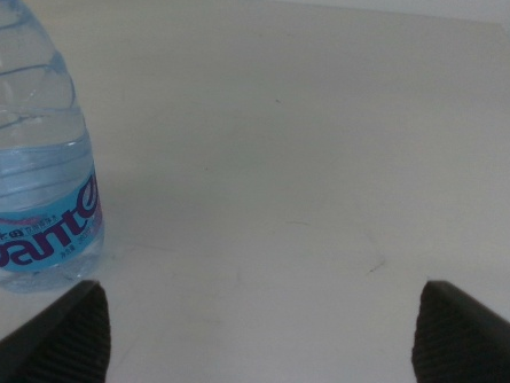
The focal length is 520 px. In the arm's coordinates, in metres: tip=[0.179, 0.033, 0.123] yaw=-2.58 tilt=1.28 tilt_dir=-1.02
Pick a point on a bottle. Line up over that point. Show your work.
Bottle: pixel (5, 115)
Spot straight below the gripper: below the image
Error right in the image ≈ -0.098 m
Error up in the image ≈ 0.100 m
Image right, in the arm's axes = (cos(yaw), sin(yaw)) = (cos(-2.58), sin(-2.58)) = (-0.846, -0.533)
Image up, in the arm's axes = (-sin(yaw), cos(yaw)) = (0.533, -0.846)
Move = error right * image right + error up * image up = -0.098 * (-0.846, -0.533) + 0.100 * (0.533, -0.846) = (0.136, -0.032) m
New position = tip + move = (0.179, 0.033) + (0.136, -0.032) = (0.315, 0.001) m
Distance to move = sqrt(0.136^2 + (-0.032)^2) = 0.140 m
Lined up to begin with (within 0.02 m)? 0.140 >= 0.02, so no
